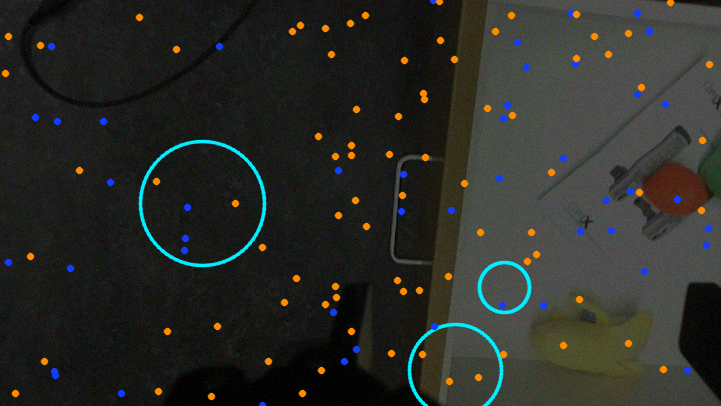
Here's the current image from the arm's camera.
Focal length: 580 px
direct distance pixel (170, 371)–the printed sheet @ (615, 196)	120.9cm
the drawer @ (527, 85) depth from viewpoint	53.7cm
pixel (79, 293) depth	139.2cm
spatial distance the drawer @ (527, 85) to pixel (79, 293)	121.5cm
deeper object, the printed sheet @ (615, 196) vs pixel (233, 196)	Pixel (233, 196)
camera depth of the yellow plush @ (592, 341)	56.2cm
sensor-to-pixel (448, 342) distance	50.6cm
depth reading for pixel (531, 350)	61.5cm
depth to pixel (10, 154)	130.1cm
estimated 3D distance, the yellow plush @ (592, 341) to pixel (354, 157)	80.3cm
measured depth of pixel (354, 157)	128.9cm
